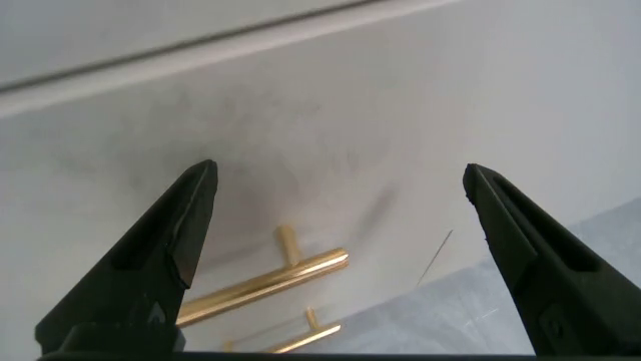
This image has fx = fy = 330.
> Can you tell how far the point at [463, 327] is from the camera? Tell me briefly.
In camera coordinates, the point at [463, 327] has a depth of 55.6 cm.
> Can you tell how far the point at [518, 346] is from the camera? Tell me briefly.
In camera coordinates, the point at [518, 346] has a depth of 53.5 cm.
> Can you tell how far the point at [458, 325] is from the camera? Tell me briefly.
In camera coordinates, the point at [458, 325] has a depth of 55.8 cm.
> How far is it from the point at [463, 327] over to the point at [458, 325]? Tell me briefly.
Between the point at [463, 327] and the point at [458, 325], the distance is 0.8 cm.
